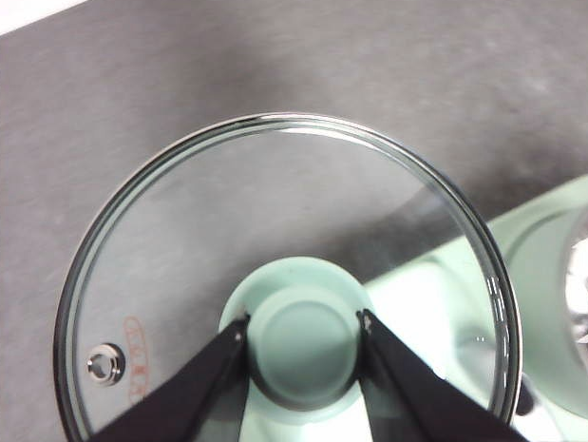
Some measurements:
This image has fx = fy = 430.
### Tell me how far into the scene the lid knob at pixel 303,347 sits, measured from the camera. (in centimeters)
approx. 10.4 centimeters

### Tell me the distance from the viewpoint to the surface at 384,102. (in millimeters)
approx. 419 millimeters

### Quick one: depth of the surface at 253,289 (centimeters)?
approx. 11.5 centimeters

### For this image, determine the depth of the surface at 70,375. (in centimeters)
approx. 14.2 centimeters

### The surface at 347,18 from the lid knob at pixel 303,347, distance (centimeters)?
approx. 41.4 centimeters

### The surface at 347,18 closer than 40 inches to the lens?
yep

